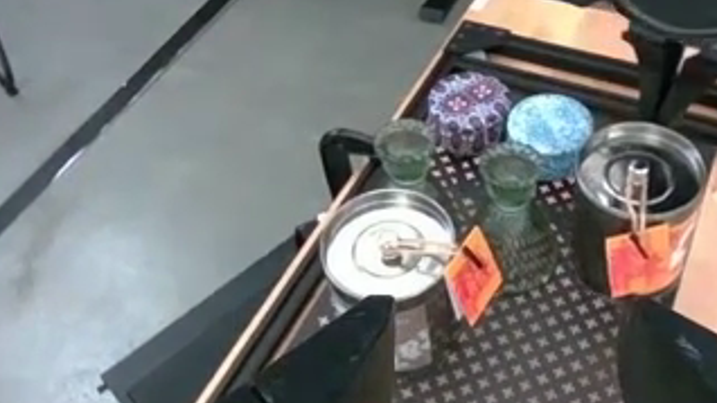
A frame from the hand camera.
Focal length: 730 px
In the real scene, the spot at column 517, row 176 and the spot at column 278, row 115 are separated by 1.7 meters, point to point.
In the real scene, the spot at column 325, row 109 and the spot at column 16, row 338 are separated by 0.9 meters, point to point.
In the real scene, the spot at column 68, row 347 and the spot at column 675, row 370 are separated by 1.7 meters, point to point.
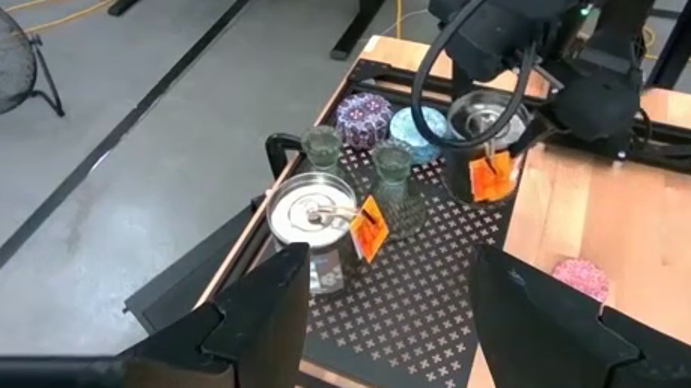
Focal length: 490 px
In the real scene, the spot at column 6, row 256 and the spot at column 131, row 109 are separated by 0.8 meters, point to point.
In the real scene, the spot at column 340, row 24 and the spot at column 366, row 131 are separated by 2.1 meters, point to point.
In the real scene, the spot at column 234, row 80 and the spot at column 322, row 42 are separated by 0.5 meters, point to point.
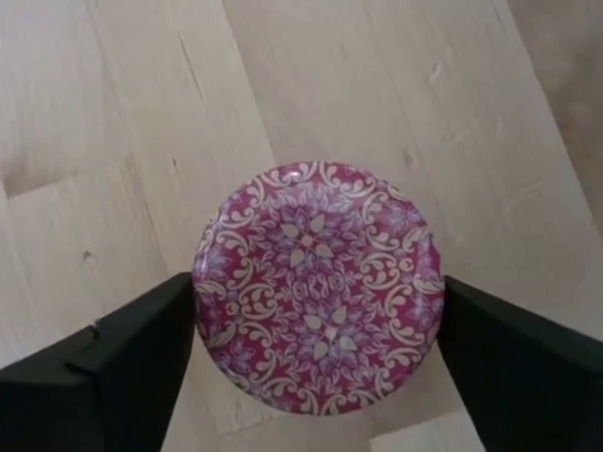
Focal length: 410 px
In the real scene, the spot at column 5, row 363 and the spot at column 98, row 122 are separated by 0.1 meters, point to point.
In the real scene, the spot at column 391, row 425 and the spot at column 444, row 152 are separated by 0.1 meters, point to point.
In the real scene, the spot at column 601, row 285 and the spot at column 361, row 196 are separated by 0.1 meters, point to point.
